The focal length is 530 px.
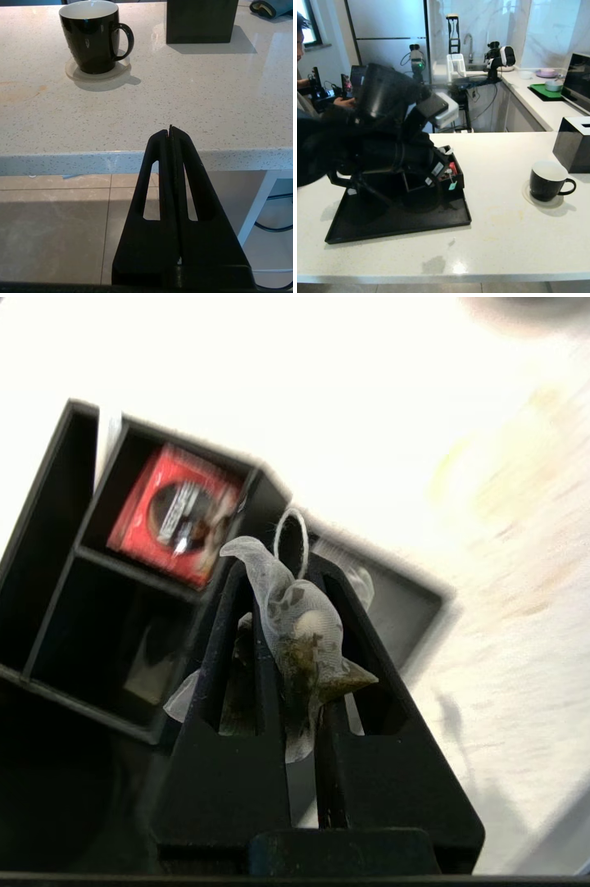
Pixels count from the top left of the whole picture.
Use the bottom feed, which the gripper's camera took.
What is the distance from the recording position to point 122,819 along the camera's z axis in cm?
33.9

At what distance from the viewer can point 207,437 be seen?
0.392m

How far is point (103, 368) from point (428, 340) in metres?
0.251

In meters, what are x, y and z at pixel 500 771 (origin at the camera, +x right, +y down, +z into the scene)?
(0.114, 0.101, 0.308)

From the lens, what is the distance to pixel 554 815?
0.299 m

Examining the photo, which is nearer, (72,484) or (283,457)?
(72,484)

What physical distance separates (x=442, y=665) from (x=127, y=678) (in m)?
0.203

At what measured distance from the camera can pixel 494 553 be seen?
0.333 meters

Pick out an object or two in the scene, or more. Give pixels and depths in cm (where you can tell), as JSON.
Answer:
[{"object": "red sachet", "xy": [174, 514], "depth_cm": 31.6}, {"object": "tea bag", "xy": [301, 625]}]

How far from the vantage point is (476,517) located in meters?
0.340

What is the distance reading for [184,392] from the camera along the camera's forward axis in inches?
15.89

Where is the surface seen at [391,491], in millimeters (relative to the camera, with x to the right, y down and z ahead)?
(62, -65, 354)

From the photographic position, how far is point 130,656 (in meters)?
0.355

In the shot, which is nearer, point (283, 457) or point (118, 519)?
point (118, 519)

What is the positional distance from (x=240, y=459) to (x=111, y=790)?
22.9cm

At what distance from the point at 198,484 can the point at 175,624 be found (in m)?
0.097

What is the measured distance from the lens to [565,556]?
0.325 m
